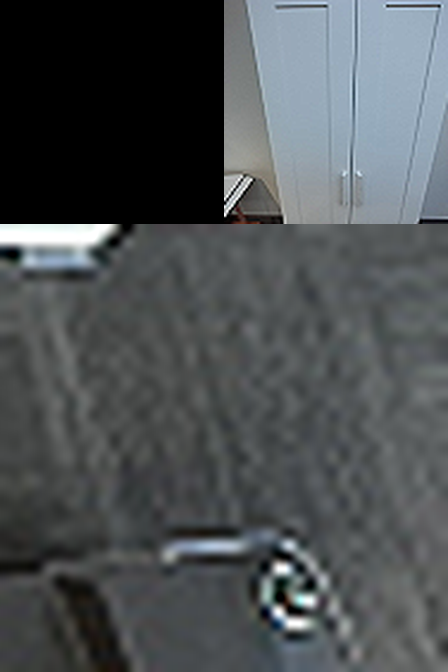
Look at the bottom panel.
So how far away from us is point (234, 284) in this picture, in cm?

135 centimeters, roughly.

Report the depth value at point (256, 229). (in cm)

The camera is 142 centimeters from point (256, 229).

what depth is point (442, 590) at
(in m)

About 1.40 meters.

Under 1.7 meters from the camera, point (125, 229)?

Yes

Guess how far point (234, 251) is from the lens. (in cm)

Roughly 137 centimeters.

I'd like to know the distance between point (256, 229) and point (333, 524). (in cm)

About 44 centimeters, straight-line.

